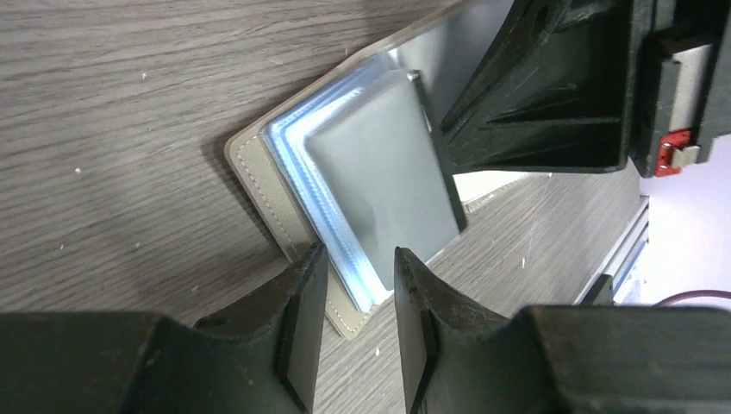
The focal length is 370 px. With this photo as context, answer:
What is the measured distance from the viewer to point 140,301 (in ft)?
0.372

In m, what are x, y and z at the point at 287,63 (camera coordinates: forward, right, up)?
(0.140, -0.029, 0.055)

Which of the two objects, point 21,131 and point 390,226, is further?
point 390,226

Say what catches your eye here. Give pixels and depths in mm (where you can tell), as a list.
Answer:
- clear pockets [294,155]
- grey card [380,165]: 150 mm

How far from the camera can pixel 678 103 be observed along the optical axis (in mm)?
111

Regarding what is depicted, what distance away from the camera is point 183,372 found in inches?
1.58

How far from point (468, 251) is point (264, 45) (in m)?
0.167

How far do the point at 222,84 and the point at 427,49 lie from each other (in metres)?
0.099

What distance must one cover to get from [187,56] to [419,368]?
0.113m

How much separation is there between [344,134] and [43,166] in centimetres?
8.8

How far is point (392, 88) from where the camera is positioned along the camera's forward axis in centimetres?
14.5

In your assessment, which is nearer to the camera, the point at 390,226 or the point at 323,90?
the point at 323,90

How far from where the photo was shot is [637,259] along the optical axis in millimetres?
525

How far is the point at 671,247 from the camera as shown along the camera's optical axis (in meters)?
0.562

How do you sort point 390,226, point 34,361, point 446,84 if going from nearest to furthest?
point 34,361, point 390,226, point 446,84

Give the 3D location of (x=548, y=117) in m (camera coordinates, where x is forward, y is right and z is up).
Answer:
(0.142, 0.070, 0.035)

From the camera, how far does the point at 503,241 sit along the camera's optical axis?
265 millimetres

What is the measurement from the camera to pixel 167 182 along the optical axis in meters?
0.116
